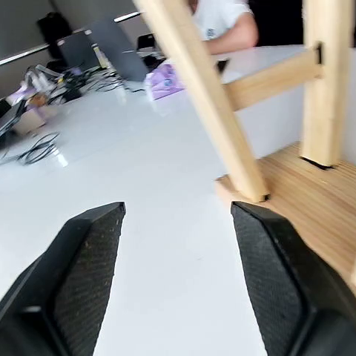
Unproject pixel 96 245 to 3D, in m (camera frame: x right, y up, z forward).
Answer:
(-0.026, -0.021, 0.069)

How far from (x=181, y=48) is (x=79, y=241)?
157 millimetres

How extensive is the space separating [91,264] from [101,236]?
0.010m

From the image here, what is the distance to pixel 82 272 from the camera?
59 millimetres

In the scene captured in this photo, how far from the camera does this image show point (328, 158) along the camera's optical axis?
24.7 cm

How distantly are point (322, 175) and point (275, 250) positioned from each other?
0.227 m

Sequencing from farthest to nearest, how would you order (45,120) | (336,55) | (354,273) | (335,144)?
1. (45,120)
2. (335,144)
3. (336,55)
4. (354,273)

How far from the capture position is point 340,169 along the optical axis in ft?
0.818

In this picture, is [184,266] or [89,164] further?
[89,164]

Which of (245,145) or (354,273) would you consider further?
(245,145)

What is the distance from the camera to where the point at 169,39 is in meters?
0.168

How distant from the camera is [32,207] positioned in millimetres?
359

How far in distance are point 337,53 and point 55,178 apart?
444mm

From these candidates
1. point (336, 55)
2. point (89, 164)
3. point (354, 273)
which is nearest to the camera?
point (354, 273)

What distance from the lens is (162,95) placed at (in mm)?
725

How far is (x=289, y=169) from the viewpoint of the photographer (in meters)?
0.267

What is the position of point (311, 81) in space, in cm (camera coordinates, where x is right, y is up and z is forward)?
(12.5, 9.1, 22.2)

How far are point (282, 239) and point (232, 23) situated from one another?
1156 mm

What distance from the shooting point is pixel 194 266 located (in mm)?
224

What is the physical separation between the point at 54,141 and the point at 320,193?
0.597m

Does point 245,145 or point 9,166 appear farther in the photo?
point 9,166

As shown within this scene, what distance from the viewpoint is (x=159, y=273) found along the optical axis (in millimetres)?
223

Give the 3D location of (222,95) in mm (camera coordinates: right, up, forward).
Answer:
(35, 66, 187)
